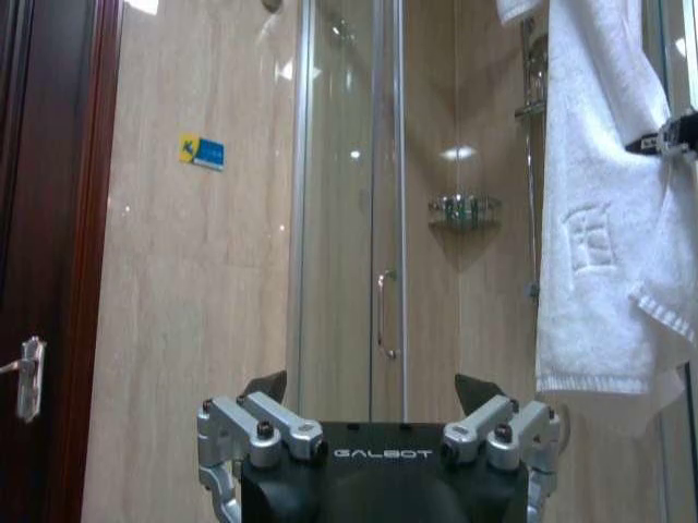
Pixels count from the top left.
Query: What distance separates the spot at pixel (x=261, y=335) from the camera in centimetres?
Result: It's 106.7 cm away.
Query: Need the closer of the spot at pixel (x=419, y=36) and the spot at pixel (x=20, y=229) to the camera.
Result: It looks like the spot at pixel (x=20, y=229) is nearer.
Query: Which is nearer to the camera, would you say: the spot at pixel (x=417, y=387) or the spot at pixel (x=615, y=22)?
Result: The spot at pixel (x=615, y=22) is in front.
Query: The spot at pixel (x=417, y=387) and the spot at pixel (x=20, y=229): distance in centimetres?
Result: It comes to 126.1 cm.
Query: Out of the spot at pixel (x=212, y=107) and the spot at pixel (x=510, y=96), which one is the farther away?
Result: It would be the spot at pixel (x=510, y=96).
